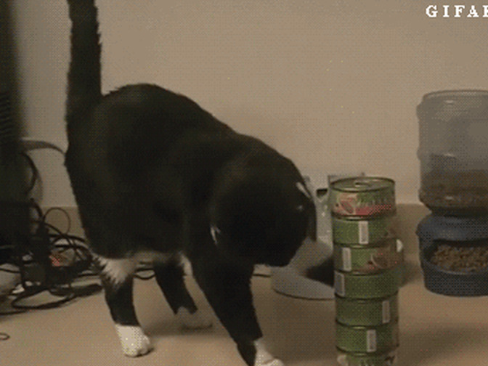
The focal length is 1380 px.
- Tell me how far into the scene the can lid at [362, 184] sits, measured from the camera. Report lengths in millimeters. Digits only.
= 1693
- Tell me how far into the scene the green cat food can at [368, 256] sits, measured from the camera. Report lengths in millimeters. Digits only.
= 1675
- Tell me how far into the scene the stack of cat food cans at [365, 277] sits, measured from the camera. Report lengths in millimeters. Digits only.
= 1684
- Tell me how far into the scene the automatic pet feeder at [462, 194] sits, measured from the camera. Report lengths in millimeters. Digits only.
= 2107
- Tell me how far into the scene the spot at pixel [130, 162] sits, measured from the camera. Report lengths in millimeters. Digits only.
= 1778
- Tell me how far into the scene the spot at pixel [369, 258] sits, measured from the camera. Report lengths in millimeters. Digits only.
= 1675
